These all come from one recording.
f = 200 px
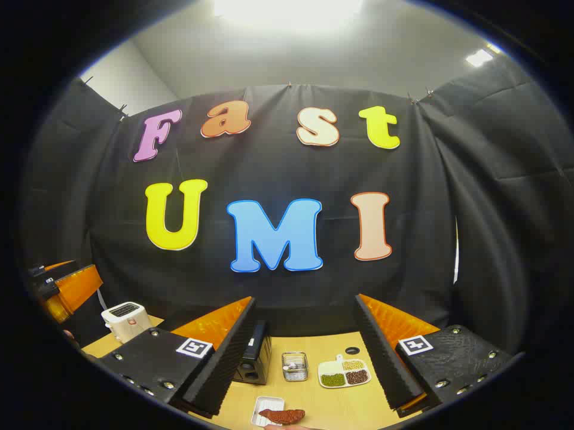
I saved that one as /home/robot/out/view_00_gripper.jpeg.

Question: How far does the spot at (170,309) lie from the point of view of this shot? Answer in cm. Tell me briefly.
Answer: That's 61.9 cm.

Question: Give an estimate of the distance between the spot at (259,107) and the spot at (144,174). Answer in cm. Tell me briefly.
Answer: Close to 61.7 cm.

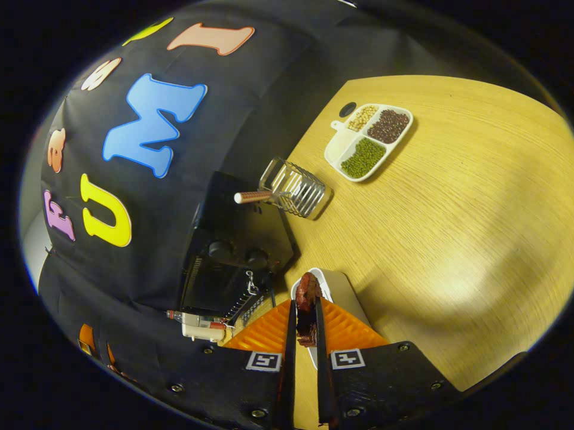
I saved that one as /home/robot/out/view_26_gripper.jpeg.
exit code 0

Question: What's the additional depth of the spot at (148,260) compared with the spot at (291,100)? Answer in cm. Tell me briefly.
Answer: by 19.6 cm

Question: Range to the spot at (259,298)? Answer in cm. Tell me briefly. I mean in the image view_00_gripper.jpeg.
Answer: It's about 63.7 cm away.

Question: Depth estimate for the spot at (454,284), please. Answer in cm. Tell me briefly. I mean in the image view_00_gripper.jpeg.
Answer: Close to 50.9 cm.

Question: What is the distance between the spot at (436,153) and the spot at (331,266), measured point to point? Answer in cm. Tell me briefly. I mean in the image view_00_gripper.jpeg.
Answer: Estimated: 71.7 cm.

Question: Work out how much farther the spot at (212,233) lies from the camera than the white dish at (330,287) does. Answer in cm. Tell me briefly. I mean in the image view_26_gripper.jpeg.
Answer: The gap is 7.8 cm.

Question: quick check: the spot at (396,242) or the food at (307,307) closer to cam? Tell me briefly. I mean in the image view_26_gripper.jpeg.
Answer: The food at (307,307) is nearer the lens.

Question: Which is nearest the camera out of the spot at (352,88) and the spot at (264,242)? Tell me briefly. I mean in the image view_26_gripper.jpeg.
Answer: The spot at (264,242), by the look of it.

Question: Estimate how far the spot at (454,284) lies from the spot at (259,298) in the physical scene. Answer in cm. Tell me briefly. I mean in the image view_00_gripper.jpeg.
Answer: Roughly 80.8 cm.

